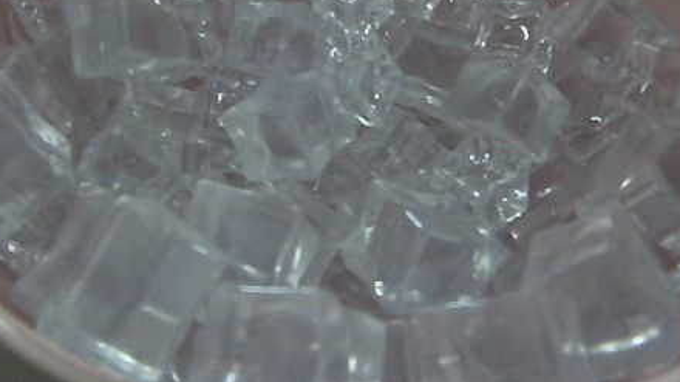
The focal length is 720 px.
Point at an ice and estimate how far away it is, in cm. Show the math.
Pixel: (285, 354)
Edges: (195, 341), (382, 365)
Apparent size = √((382 − 195)² + (365 − 341)²) = 189 px
Real size ≈ 3.2 cm
Depth = focal length × real size / apparent size = 720 × 3.2 / 189 = 12.2 cm
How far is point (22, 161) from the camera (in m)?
0.14
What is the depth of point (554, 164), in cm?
17.1
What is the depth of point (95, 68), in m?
0.18
